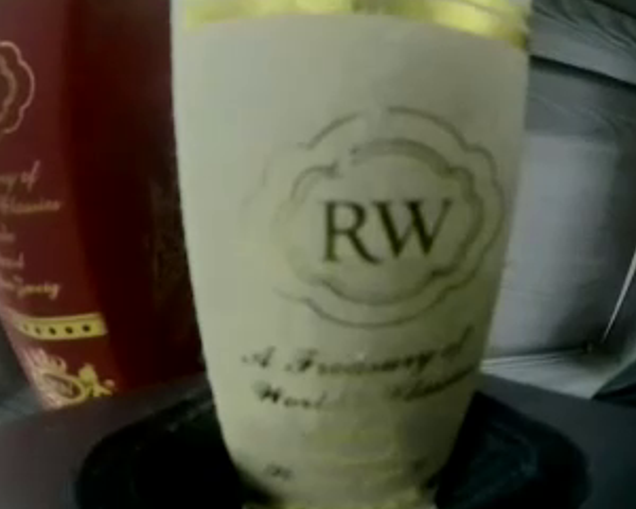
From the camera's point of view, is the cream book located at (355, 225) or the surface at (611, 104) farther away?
The surface at (611, 104) lies farther out.

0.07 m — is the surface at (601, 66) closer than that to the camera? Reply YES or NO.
NO

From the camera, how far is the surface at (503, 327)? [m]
0.291 m, roughly.

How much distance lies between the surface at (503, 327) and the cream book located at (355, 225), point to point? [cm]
Estimated: 32.1 cm.

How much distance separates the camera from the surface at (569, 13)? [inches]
Close to 5.7 in.

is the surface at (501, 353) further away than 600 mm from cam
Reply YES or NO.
NO

